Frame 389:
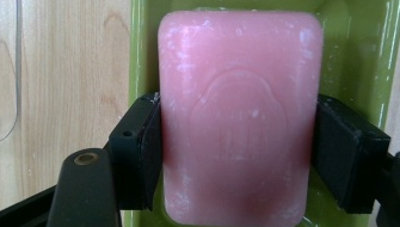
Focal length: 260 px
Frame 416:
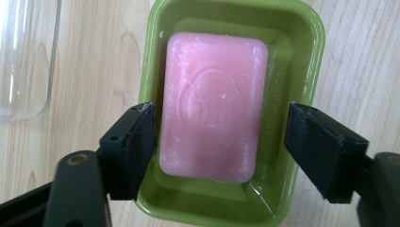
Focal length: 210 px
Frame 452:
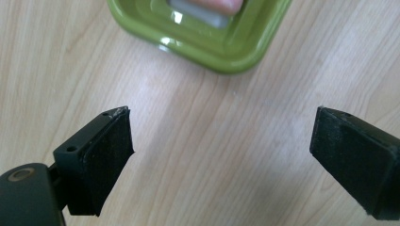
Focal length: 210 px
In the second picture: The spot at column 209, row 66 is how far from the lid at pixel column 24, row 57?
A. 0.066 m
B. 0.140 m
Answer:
B
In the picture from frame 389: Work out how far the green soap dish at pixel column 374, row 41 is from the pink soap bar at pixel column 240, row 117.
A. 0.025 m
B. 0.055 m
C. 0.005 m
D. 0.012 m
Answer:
B
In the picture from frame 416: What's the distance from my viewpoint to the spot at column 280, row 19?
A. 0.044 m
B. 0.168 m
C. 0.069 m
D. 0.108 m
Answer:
D
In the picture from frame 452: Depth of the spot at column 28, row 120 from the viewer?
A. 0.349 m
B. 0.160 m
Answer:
B
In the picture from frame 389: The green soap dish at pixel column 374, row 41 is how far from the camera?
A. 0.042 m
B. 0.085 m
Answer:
B
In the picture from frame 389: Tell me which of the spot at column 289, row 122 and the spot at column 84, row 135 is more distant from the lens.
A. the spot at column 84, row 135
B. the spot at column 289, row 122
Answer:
A
